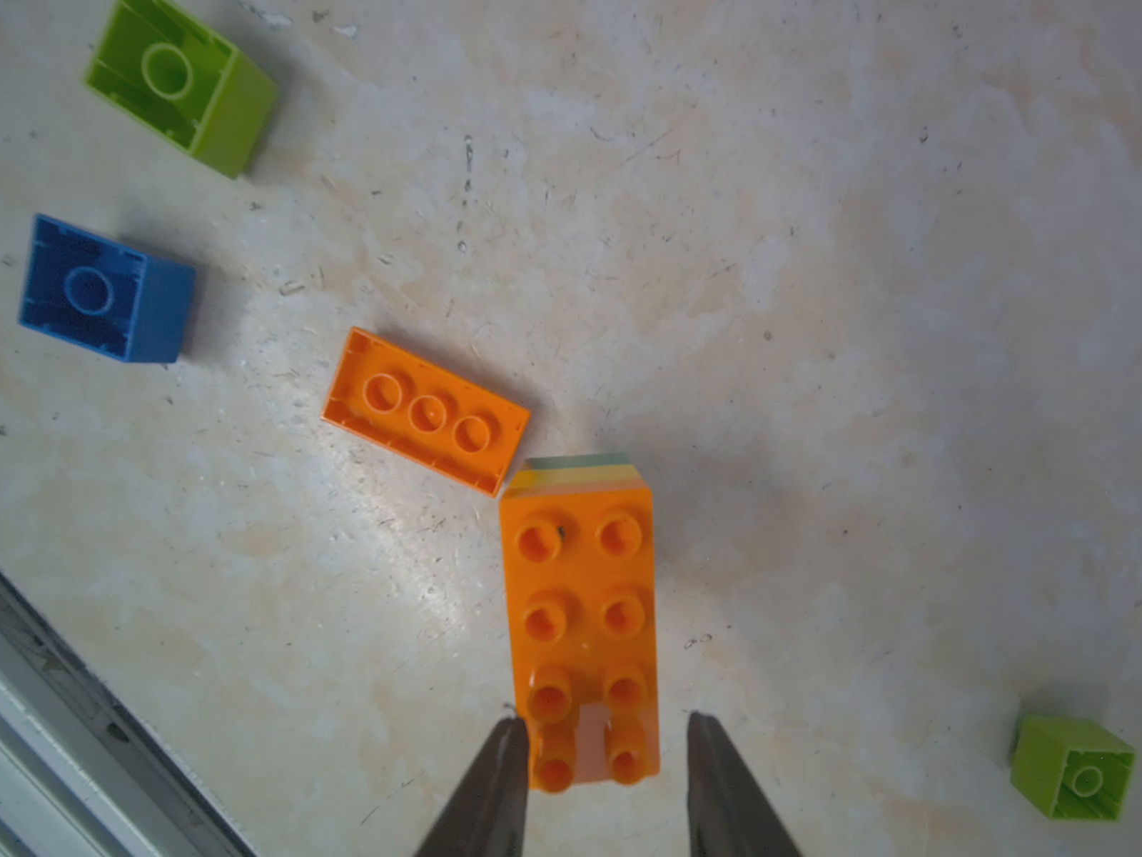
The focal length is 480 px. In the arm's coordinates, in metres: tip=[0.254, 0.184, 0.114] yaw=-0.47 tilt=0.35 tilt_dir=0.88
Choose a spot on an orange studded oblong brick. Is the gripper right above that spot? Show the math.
Orange studded oblong brick: at (581, 630)
Where the gripper would land: (608, 683)
Error right in the image ≈ -0.007 m
Error up in the image ≈ 0.012 m
Image right, in the arm's axes = (cos(yaw), sin(yaw)) = (cos(-0.47), sin(-0.47)) = (0.892, -0.453)
Image up, in the arm's axes = (-sin(yaw), cos(yaw)) = (0.453, 0.892)
Move = error right × image right + error up × image up = -0.007 × (0.892, -0.453) + 0.012 × (0.453, 0.892) = (-0.001, 0.014) m
Target = tip + move = (0.254, 0.184) + (-0.001, 0.014) = (0.253, 0.198) m
Length of the move = √((-0.001)² + 0.014²) = 0.014 m
Lined up (within 0.02 m)? 0.014 < 0.02, so yes
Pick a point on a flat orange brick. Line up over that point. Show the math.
Flat orange brick: at (426, 412)
Where the gripper would land: (608, 683)
Error right in the image ≈ -0.062 m
Error up in the image ≈ 0.055 m
Image right, in the arm's axes = (cos(yaw), sin(yaw)) = (cos(-0.47), sin(-0.47)) = (0.892, -0.453)
Image up, in the arm's axes = (-sin(yaw), cos(yaw)) = (0.453, 0.892)
Move = error right × image right + error up × image up = -0.062 × (0.892, -0.453) + 0.055 × (0.453, 0.892) = (-0.030, 0.077) m
Target = tip + move = (0.254, 0.184) + (-0.030, 0.077) = (0.224, 0.261) m
Length of the move = √((-0.030)² + 0.077²) = 0.083 m
Lined up already (within 0.02 m)? 0.083 ≥ 0.02, so no
